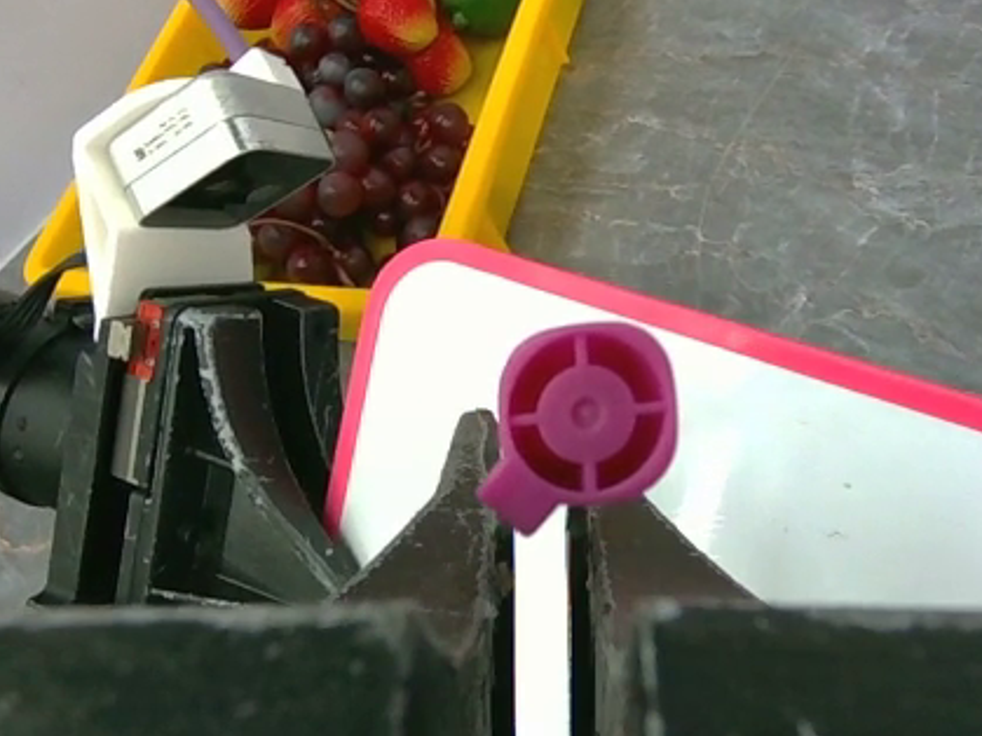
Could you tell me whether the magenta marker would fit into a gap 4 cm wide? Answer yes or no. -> yes
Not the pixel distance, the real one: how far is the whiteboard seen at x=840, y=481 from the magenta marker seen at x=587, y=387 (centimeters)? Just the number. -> 11.2
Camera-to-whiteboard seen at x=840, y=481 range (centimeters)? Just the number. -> 18.5
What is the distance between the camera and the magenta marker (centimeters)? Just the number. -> 9.0
